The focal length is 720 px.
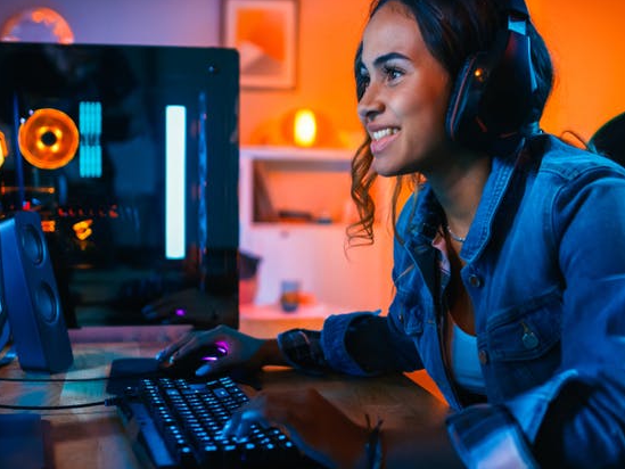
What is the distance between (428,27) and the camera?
3.15 feet

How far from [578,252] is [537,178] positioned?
15 centimetres

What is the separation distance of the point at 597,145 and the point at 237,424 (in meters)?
0.85

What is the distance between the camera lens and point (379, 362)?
3.61 feet

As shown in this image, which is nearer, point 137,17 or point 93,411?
point 93,411

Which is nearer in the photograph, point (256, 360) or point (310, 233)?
point (256, 360)

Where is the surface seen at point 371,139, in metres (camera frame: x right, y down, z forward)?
(0.09, -0.15, 1.13)

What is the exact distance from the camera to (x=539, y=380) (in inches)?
34.3

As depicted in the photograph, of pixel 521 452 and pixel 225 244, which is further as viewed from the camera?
pixel 225 244

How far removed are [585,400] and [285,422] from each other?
271 mm

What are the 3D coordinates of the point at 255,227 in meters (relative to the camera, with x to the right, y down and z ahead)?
(-0.27, -0.04, 3.44)

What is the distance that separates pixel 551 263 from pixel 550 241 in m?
0.03

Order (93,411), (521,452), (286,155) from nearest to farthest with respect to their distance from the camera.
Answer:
(521,452) → (93,411) → (286,155)

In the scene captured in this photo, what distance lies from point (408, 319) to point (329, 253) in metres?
2.40

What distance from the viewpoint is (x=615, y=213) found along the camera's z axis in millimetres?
738

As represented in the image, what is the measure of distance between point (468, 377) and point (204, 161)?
0.61 m

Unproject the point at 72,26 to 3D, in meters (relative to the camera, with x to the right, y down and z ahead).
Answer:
(-1.22, -1.05, 3.68)

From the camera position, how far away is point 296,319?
1595mm

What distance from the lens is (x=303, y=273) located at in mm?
3498

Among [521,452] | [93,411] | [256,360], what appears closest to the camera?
[521,452]

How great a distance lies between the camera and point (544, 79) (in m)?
1.03

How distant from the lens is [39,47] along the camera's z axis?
1.24 m

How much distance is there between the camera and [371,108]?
1.01 m
